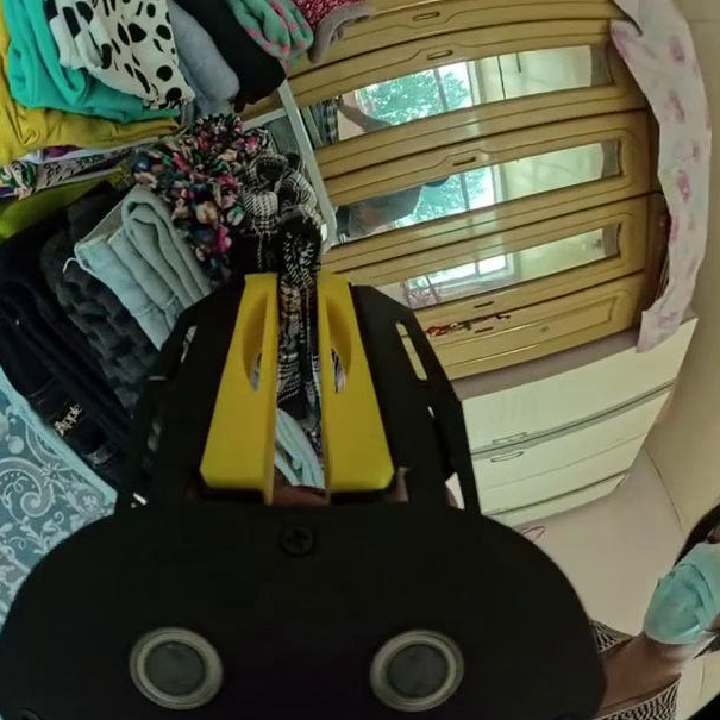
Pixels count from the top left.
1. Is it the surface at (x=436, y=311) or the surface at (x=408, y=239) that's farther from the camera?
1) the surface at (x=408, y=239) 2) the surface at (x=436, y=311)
2
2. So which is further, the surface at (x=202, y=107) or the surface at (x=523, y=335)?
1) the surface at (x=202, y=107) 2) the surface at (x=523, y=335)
2
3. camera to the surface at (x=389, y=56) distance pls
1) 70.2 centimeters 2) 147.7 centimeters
1
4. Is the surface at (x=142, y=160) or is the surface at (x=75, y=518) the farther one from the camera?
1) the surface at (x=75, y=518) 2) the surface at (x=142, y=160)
1
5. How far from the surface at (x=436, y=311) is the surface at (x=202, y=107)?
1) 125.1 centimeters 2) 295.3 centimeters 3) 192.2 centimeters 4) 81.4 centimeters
1
